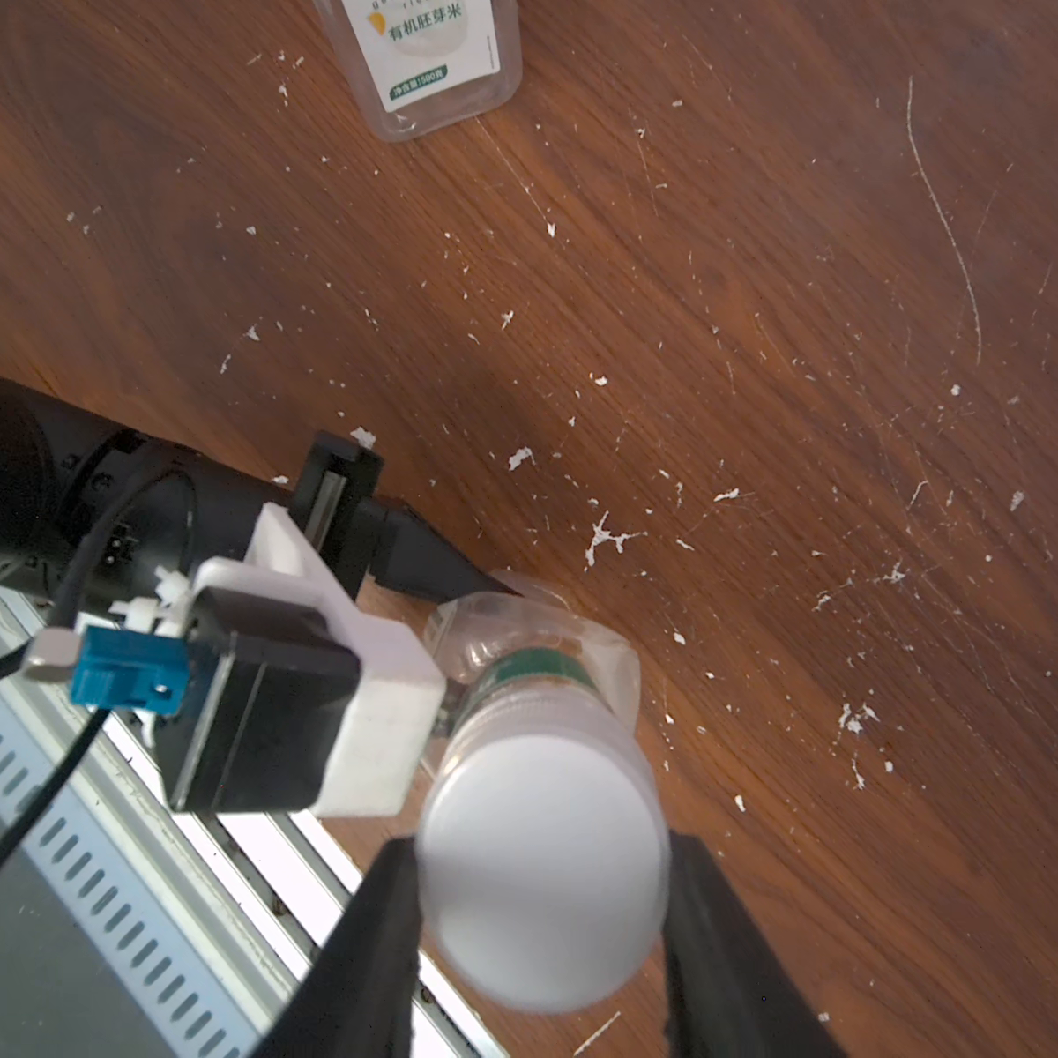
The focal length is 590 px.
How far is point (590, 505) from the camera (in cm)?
30.1
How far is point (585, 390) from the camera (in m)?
0.304
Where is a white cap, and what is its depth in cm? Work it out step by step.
Pixel: (542, 835)
Endpoints: (416, 846), (668, 846)
Span in the image = 668 - 416 = 252 px
True span ~ 3.7 cm
Distance = focal length * true span / span in the image = 590 * 3.7 / 252 = 8.7 cm
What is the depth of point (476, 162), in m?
0.314
